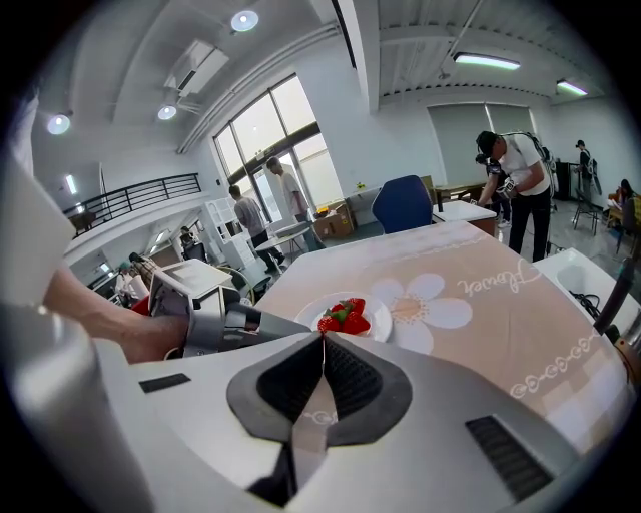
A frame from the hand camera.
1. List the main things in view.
Gripper, strawberries, plate, table, tablecloth, blue chair, people, windows, ceiling lights
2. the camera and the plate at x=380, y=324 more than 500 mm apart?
no
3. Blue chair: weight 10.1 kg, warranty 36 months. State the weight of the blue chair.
The blue chair weighs 10.1 kg.
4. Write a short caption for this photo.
A gripper reaches toward a plate of red strawberries on a table in a busy, bright workspace.
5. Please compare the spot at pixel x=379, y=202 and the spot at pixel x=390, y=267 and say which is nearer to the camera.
the spot at pixel x=390, y=267
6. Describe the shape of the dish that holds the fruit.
The dish is round.
